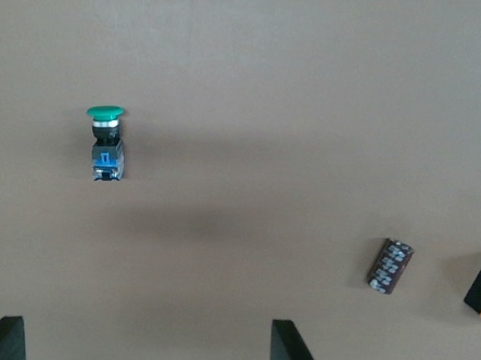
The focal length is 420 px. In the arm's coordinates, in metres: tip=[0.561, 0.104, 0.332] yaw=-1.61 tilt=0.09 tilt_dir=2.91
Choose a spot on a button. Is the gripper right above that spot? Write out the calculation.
Button: pixel (106, 115)
Where the gripper would land: (172, 170)
Gap right in the picture: about -0.067 m
Gap up in the picture: about 0.066 m
Picture right, in the arm's axes = (cos(yaw), sin(yaw)) = (cos(-1.61), sin(-1.61)) = (-0.039, -0.999)
Picture up, in the arm's axes = (-sin(yaw), cos(yaw)) = (0.999, -0.039)
Move = gap right * picture right + gap up * picture up = -0.067 * (-0.039, -0.999) + 0.066 * (0.999, -0.039) = (0.069, 0.064) m
New position = tip + move = (0.561, 0.104) + (0.069, 0.064) = (0.630, 0.168) m
Distance to move = sqrt(0.069^2 + 0.064^2) = 0.094 m
Lined up (within 0.02 m)? 0.094 >= 0.02, so no
